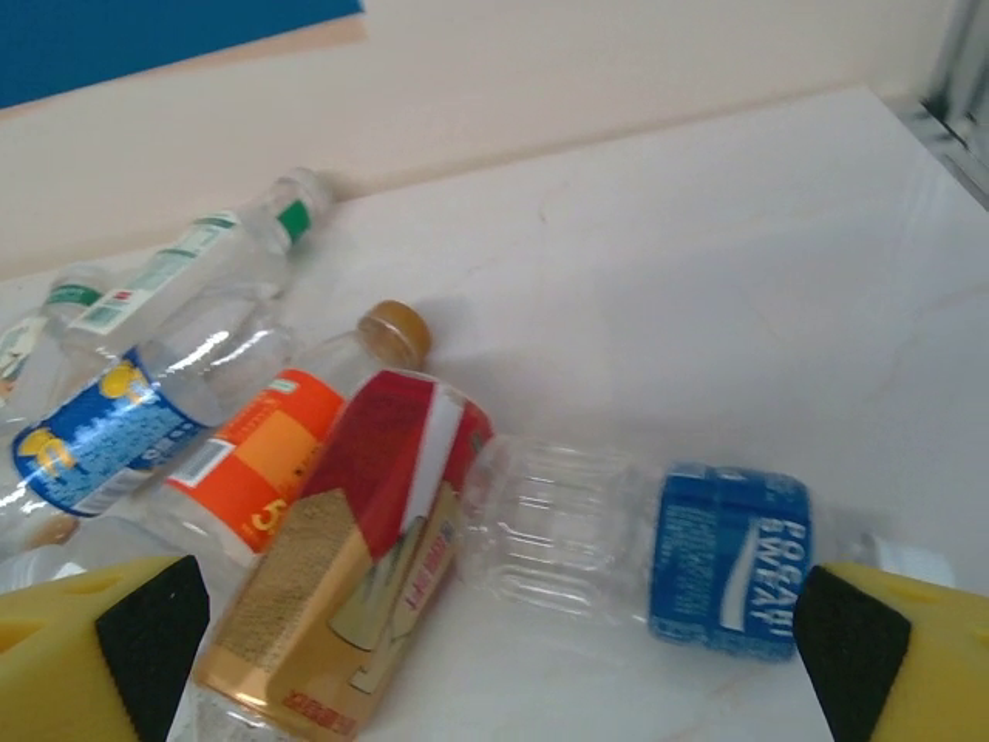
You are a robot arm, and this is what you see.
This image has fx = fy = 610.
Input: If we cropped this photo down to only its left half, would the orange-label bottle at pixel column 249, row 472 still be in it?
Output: yes
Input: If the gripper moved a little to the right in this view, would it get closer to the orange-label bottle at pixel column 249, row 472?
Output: no
